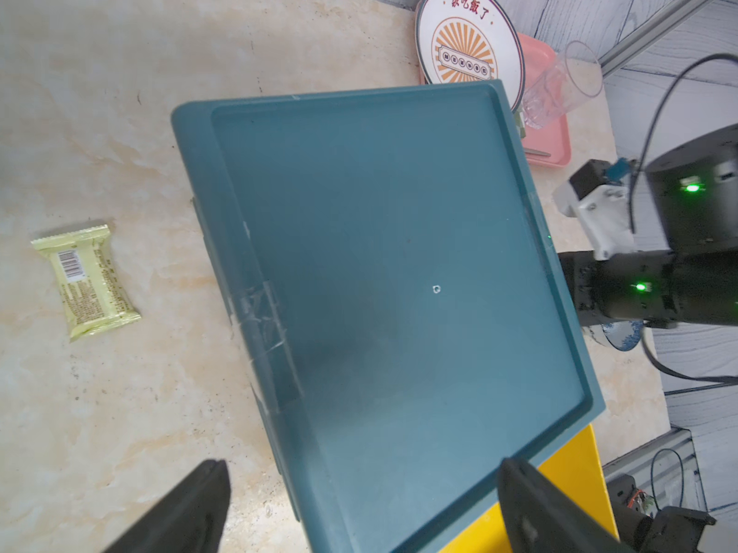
Question: What depth does the camera see pixel (686, 91) at?
a) 9 inches
b) 24 inches
c) 14 inches
Answer: b

Question: the camera and pixel (606, 428) more than 50 inches apart?
a) No
b) Yes
Answer: a

Question: In this picture, how far from the camera is pixel (185, 359)?
a) 30 inches
b) 19 inches
c) 49 inches
d) 11 inches
Answer: d

Question: Depth of pixel (658, 488) from the viewer?
a) 22 inches
b) 11 inches
c) 43 inches
Answer: a

Question: Given pixel (703, 251) and pixel (353, 337), return the one closer to the camera.
a) pixel (703, 251)
b) pixel (353, 337)
Answer: b

Question: How far does pixel (10, 150) lie from the point of view of this shot?
a) 17 inches
b) 10 inches
Answer: b

Question: How far is pixel (606, 428) located from pixel (703, 251)?
a) 17 inches
b) 11 inches
Answer: a

